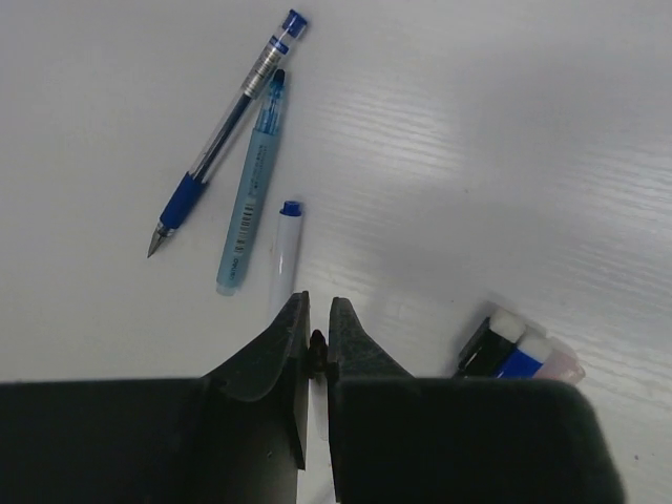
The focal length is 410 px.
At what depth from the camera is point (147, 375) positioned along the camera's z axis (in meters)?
0.240

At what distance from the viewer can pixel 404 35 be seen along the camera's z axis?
152mm

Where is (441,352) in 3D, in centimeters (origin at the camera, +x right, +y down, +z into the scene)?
(4.6, 4.2, 18.2)

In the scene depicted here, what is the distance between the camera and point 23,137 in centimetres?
21.7

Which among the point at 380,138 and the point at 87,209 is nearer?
the point at 380,138

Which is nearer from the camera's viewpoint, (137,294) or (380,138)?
(380,138)

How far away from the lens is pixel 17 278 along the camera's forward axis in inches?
9.81

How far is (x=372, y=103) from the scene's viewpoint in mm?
163

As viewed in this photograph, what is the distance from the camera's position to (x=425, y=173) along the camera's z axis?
6.46 inches

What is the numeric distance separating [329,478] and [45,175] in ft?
0.734

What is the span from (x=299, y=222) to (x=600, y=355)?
0.135 metres

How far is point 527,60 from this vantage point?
0.469 ft

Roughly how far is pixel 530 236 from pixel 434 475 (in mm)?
148

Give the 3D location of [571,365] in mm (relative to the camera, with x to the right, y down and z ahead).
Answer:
(95, 44, 167)

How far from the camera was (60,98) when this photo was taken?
8.02 inches

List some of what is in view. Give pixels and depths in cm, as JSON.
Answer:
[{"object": "light blue pen", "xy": [252, 189], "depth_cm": 18.2}, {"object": "uncapped blue gel pen", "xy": [226, 126], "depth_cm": 18.0}, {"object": "white pen barrel", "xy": [286, 252], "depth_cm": 18.9}]

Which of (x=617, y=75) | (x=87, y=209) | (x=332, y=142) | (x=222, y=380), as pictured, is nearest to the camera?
(x=222, y=380)

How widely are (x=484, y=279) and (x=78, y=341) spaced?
23.8 centimetres
